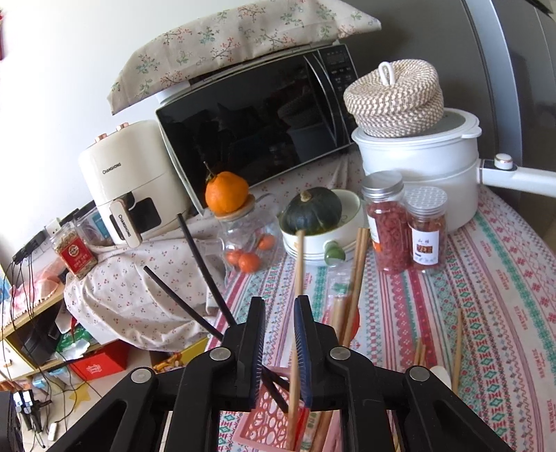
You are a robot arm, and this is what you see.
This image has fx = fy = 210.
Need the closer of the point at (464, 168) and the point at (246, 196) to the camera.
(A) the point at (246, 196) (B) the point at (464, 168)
B
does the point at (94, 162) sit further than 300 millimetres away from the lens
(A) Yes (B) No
A
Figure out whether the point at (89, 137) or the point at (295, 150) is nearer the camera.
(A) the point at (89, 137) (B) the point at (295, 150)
B
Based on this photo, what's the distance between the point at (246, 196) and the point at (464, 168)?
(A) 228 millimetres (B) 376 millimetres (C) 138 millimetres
B
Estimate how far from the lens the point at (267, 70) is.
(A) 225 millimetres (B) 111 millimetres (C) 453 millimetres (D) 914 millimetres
C
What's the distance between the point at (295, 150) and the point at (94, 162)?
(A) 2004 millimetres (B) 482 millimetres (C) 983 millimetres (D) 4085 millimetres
B
